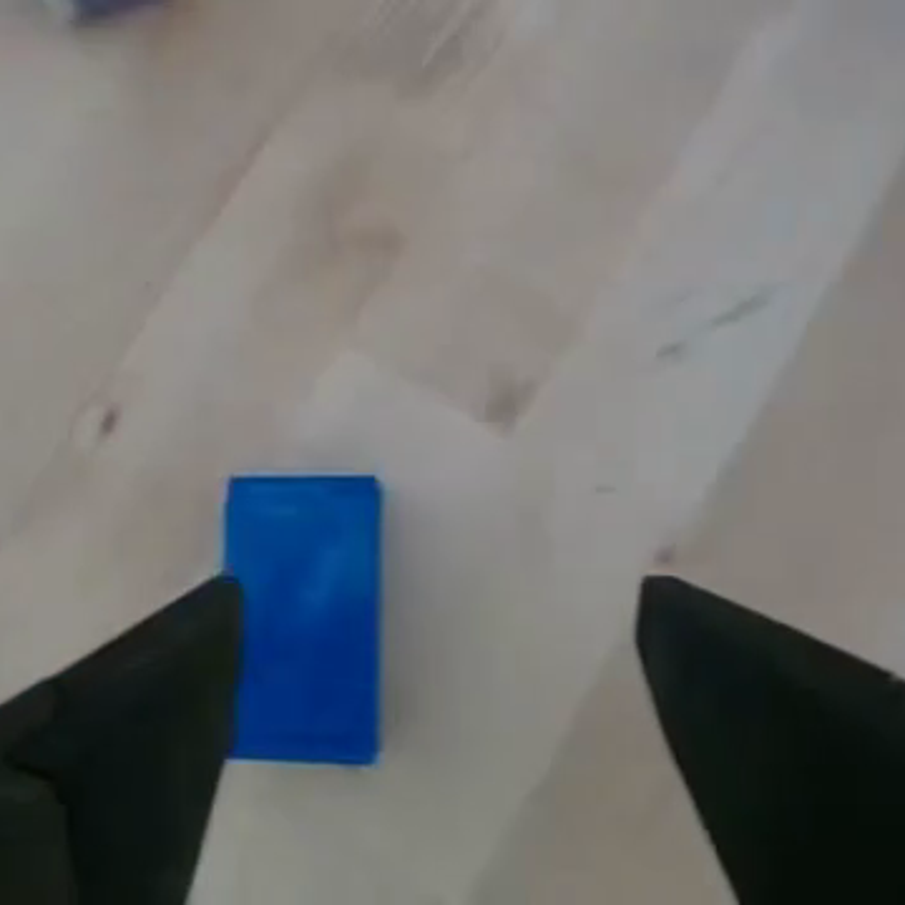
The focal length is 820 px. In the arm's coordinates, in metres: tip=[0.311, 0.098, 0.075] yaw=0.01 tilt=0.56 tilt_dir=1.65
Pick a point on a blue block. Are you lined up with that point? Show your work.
Blue block: at (300, 617)
Going straight down, the gripper lands at: (421, 615)
Gap right in the image ≈ -0.026 m
Gap up in the image ≈ -0.001 m
Image right, in the arm's axes = (cos(yaw), sin(yaw)) = (cos(0.01), sin(0.01)) = (1.000, 0.010)
Image up, in the arm's axes = (-sin(yaw), cos(yaw)) = (-0.010, 1.000)
Move = gap right × image right + gap up × image up = -0.026 × (1.000, 0.010) + (-0.001) × (-0.010, 1.000) = (-0.026, -0.001) m
Goal = tip + move = (0.311, 0.098) + (-0.026, -0.001) = (0.285, 0.097) m
Distance to move = √((-0.026)² + (-0.001)²) = 0.026 m
Lined up (within 0.02 m)? 0.026 ≥ 0.02, so no
